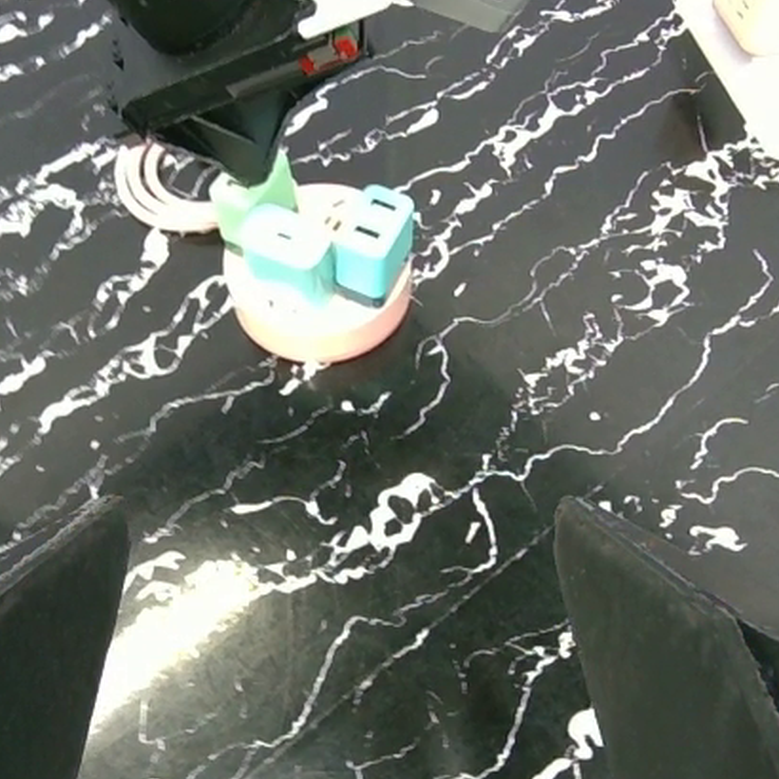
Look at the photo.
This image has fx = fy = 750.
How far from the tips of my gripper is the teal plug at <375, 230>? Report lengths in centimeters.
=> 22.4cm.
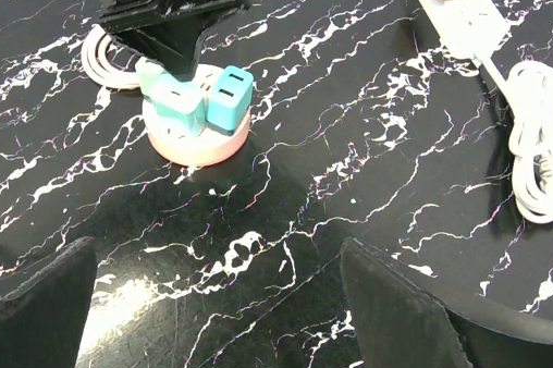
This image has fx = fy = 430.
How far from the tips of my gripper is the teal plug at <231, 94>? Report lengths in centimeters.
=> 22.0cm.
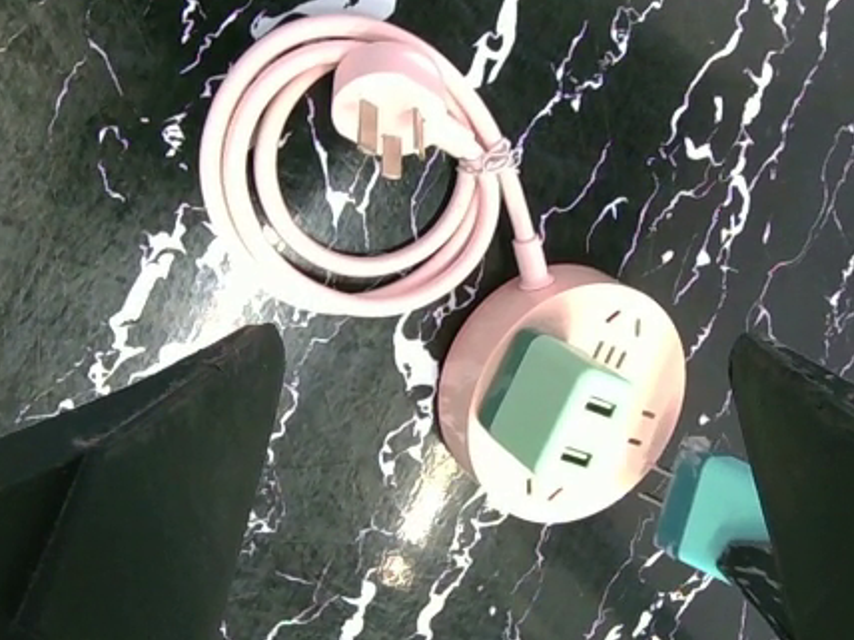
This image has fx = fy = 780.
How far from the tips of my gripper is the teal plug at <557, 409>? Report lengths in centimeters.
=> 11.9cm.
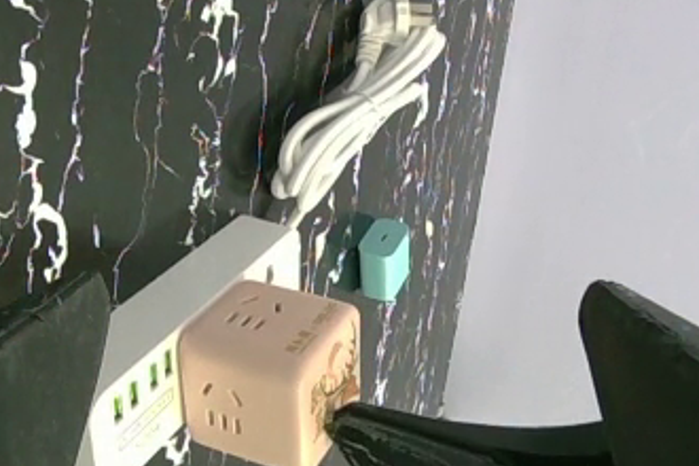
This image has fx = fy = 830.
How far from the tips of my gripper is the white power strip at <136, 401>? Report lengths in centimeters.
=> 19.5cm.
